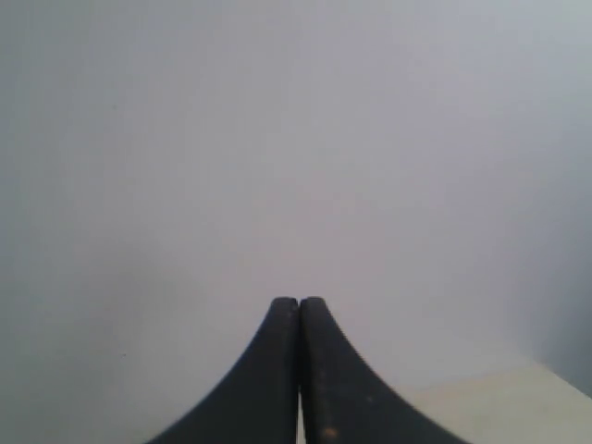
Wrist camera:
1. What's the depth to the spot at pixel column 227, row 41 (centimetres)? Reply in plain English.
I'd say 60.9 centimetres.
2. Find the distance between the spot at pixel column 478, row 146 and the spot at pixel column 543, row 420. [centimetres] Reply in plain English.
About 37.7 centimetres.
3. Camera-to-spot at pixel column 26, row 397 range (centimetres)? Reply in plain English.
Looks like 66.3 centimetres.
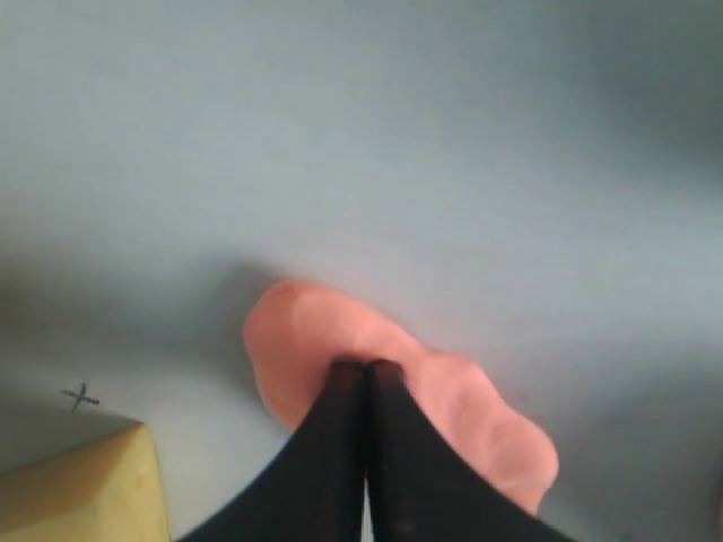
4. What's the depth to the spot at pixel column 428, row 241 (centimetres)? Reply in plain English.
I'd say 13.1 centimetres.
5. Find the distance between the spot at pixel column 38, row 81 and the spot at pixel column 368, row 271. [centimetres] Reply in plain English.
About 8.7 centimetres.
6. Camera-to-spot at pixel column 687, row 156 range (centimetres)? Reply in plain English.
Looks like 12.1 centimetres.
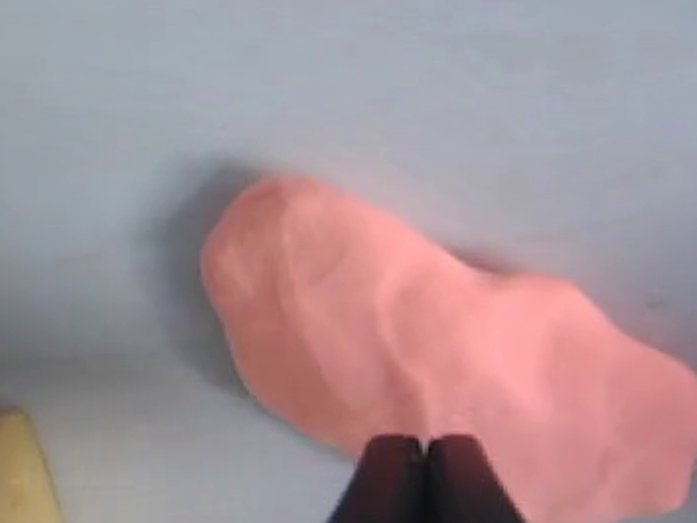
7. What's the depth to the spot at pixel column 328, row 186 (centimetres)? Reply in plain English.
I'd say 13.3 centimetres.
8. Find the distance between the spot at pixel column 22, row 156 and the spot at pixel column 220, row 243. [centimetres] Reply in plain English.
About 3.2 centimetres.
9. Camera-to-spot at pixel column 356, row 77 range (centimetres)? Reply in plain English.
Looks like 13.2 centimetres.
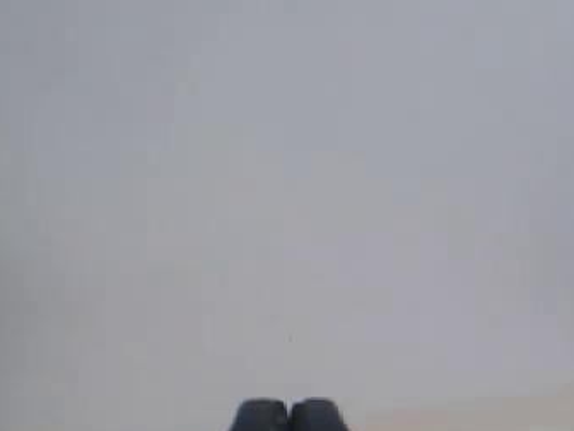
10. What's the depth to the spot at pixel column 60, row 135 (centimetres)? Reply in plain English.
I'd say 63.6 centimetres.
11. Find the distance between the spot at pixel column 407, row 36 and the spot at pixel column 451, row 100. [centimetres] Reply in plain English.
About 6.2 centimetres.
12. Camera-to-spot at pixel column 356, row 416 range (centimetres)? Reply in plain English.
Looks like 72.1 centimetres.
